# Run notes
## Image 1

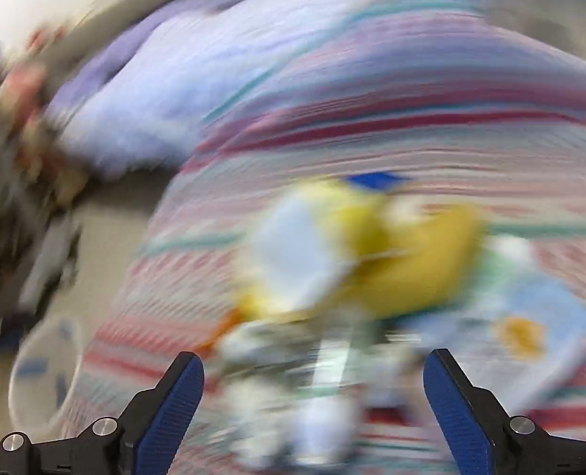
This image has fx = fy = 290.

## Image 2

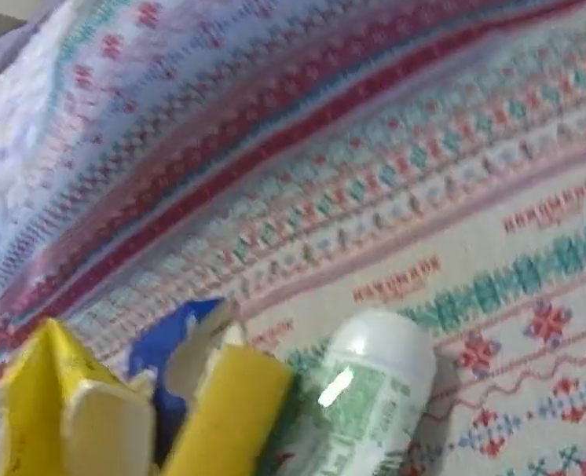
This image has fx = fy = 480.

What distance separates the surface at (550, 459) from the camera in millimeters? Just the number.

147

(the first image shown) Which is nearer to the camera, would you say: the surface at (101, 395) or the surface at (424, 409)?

surface at (424, 409)

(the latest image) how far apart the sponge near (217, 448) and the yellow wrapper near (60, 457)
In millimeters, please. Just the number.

90

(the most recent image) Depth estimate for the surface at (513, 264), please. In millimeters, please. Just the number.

204

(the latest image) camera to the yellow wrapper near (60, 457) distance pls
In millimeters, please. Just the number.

199

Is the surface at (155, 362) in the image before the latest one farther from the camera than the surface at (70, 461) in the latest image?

Yes.

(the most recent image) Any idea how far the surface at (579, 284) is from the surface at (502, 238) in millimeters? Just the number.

43

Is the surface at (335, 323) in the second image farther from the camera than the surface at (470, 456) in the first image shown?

Yes.

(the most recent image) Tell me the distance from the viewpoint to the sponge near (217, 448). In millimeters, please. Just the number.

158

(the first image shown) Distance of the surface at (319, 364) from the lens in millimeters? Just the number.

179

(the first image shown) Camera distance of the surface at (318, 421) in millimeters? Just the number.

159

